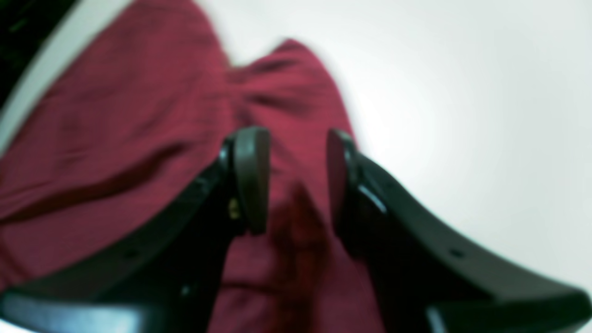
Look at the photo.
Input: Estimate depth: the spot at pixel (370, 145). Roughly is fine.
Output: That's 5 in.
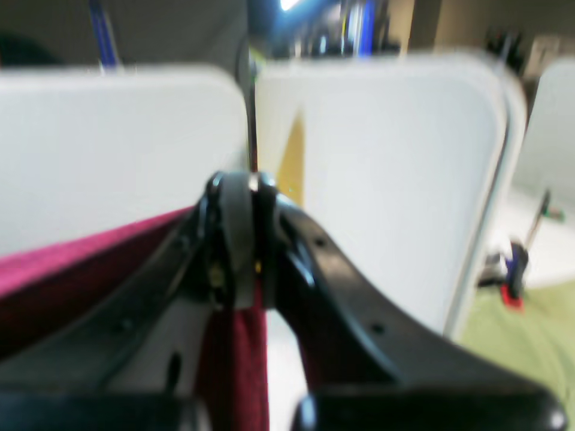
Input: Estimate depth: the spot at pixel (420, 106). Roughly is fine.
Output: That's 13 in.
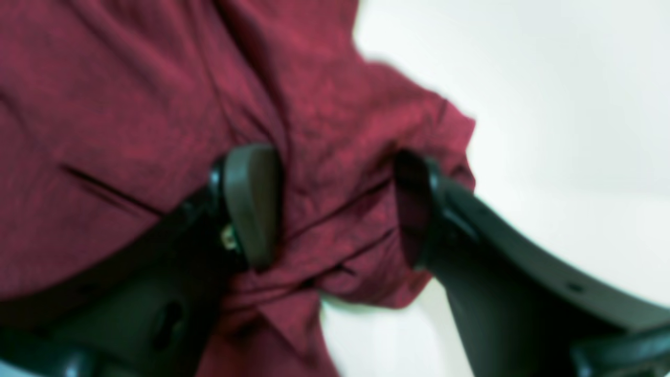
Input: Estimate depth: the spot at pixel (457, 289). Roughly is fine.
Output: That's 3 in.
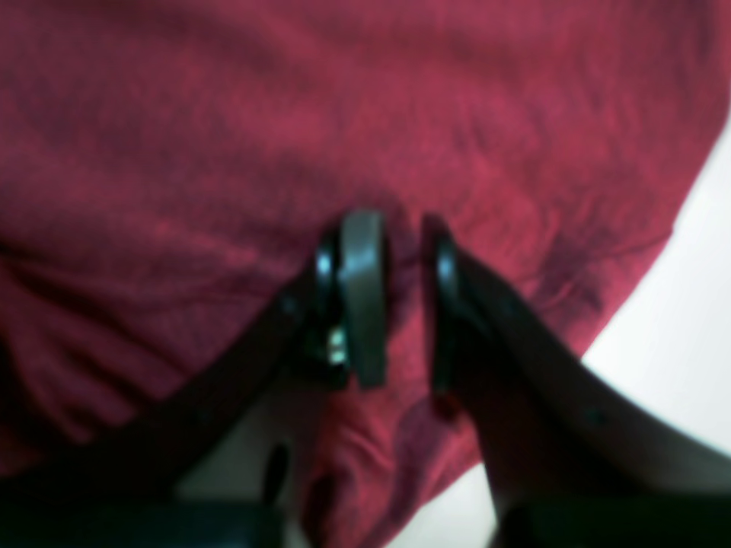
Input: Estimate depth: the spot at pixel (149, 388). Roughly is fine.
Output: That's 4 in.
